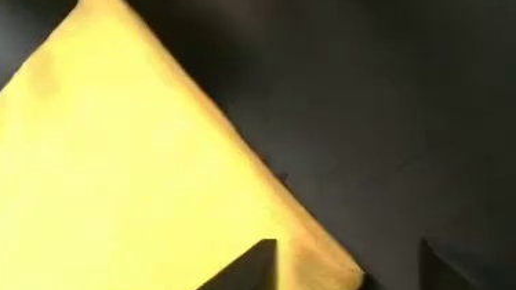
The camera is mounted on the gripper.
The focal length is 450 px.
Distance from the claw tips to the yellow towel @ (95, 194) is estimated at 99 millimetres.
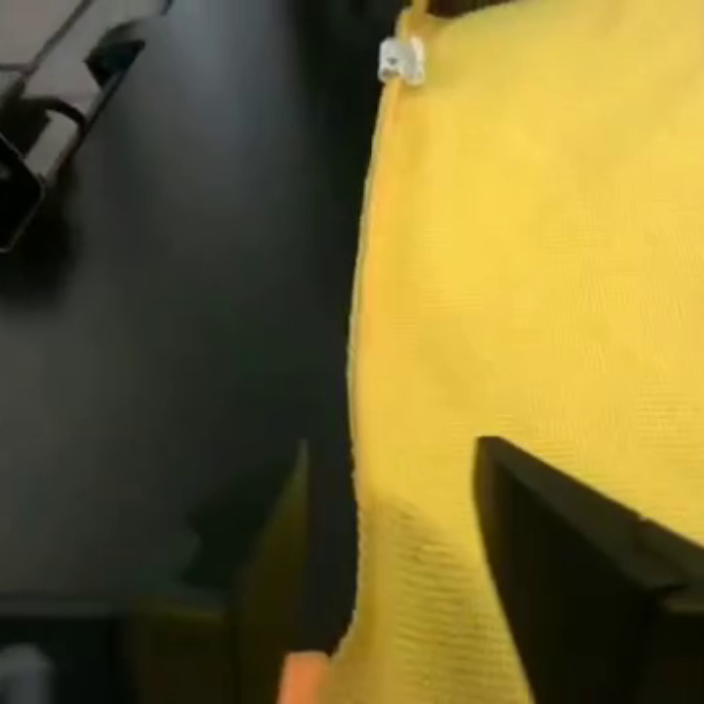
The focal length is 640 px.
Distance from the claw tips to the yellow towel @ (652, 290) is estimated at 115 millimetres.
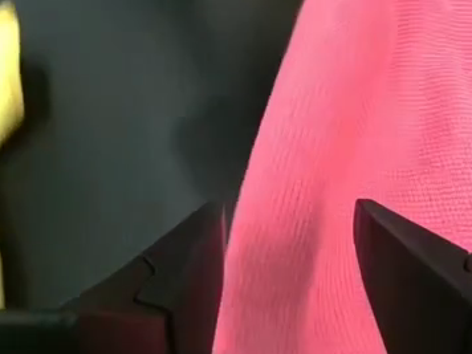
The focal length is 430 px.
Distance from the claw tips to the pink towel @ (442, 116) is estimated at 75 millimetres.
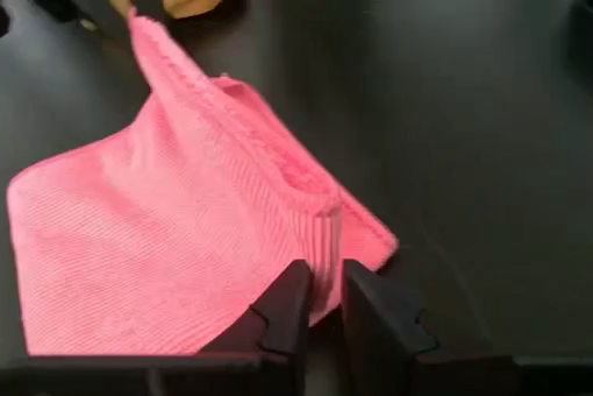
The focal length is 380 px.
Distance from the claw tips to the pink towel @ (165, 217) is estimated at 86 millimetres.
